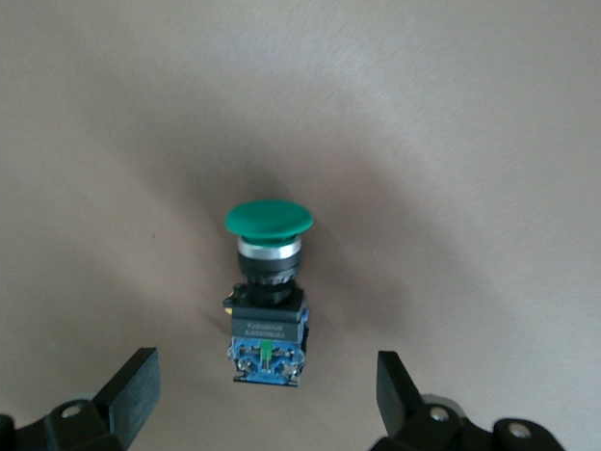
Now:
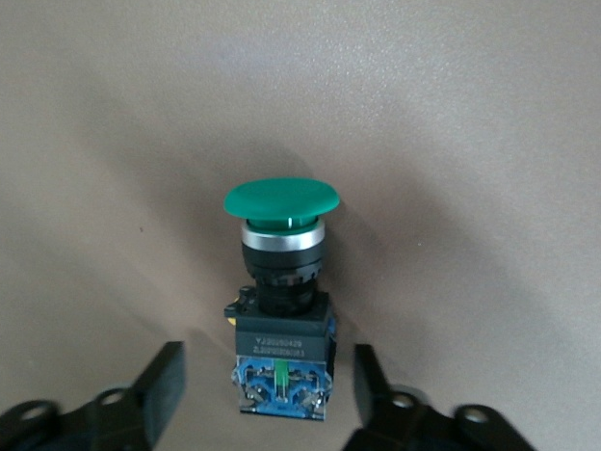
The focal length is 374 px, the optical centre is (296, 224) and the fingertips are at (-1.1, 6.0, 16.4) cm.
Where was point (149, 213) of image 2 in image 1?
[154, 209]
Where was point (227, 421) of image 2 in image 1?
[223, 386]
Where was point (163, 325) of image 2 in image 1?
[169, 307]
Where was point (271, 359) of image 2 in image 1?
[258, 340]
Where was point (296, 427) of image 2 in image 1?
[276, 391]
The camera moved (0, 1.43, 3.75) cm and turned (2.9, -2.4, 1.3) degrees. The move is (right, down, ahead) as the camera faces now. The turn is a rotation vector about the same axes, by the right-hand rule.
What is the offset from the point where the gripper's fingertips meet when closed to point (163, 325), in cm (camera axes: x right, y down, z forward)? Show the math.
In image 1: (169, 307)
Lens distortion: small
With the camera's turn undone = (169, 307) rotated by (-2.9, 2.4, -1.3) degrees = (187, 329)
Shift in x = 187 - 163 = 24 px
Pixels from centre = 187 - 296 = -109 px
Depth = (focal length · move right - pixels from centre · move ahead) / shift = (374 · 0 - (-109) · 3.75) / 24 = (0 - (-408.75)) / 24 = 408.75 / 24 = 17.0 cm
Right of the camera = (x - centre x) · depth / focal length = (163 - 296) · 17.0 / 374 = -6.0 cm
Down from the camera = (y - centre y) · depth / focal length = (325 - 224) · 17.0 / 374 = 4.6 cm
From the fingertips = (right, down, depth) - fingertips = (-6.0, 4.6, 17.0) - (-1.1, 6.0, 16.4) = (-4.9, -1.4, 0.6) cm
Would closing now pinch that exact spot? maybe
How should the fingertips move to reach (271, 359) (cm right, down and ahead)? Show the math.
In image 1: (258, 340)
Lens distortion: small
With the camera's turn undone = (258, 340) rotated by (-2.9, 2.4, -1.3) degrees = (276, 361)
Shift in x = 276 - 271 = 5 px, too small to triangulate
Estimated depth ≈ 13.0 cm
Right of the camera = (x - centre x) · depth / focal length = (271 - 296) · 13.0 / 374 = -0.9 cm
Down from the camera = (y - centre y) · depth / focal length = (359 - 224) · 13.0 / 374 = 4.7 cm
From the fingertips = (right, down, depth) - fingertips = (-0.9, 4.7, 13.0) - (-1.1, 6.0, 16.4) = (0.2, -1.3, -3.4) cm
Would closing now pinch that exact spot? maybe
